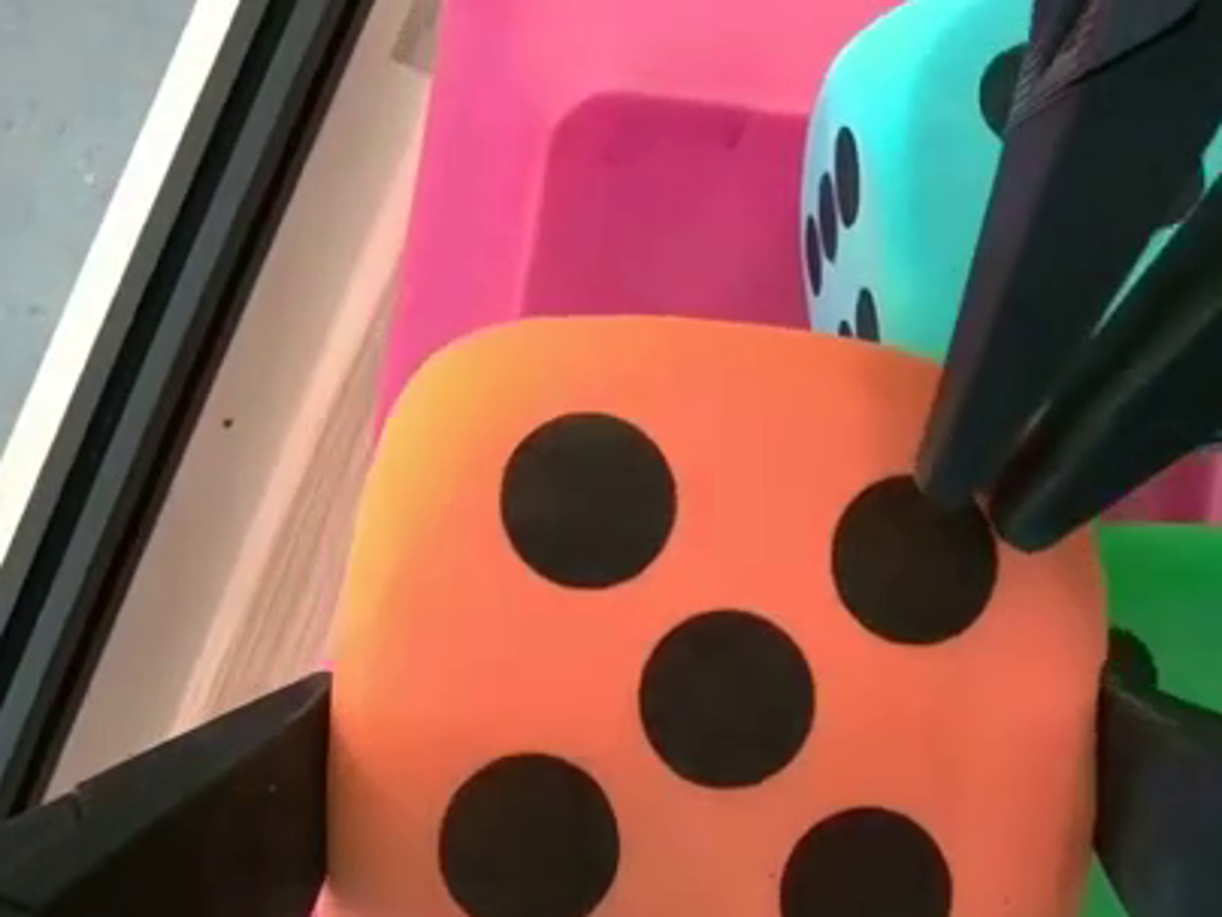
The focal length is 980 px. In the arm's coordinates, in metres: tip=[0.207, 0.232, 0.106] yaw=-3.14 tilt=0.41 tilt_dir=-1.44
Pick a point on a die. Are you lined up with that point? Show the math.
Die: pixel (721, 676)
Spot straight below the gripper: (715, 706)
Gap right in the picture ≈ 0.000 m
Gap up in the picture ≈ 0.005 m
Picture right, in the arm's axes = (cos(yaw), sin(yaw)) = (cos(-3.14), sin(-3.14)) = (-1.000, -0.002)
Picture up, in the arm's axes = (-sin(yaw), cos(yaw)) = (0.002, -1.000)
Move = gap right × picture right + gap up × picture up = 0.000 × (-1.000, -0.002) + 0.005 × (0.002, -1.000) = (0.000, -0.005) m
New position = tip + move = (0.207, 0.232) + (0.000, -0.005) = (0.207, 0.227) m
Distance to move = √(0.000² + (-0.005)²) = 0.005 m
Lined up (within 0.02 m)? 0.005 < 0.02, so yes
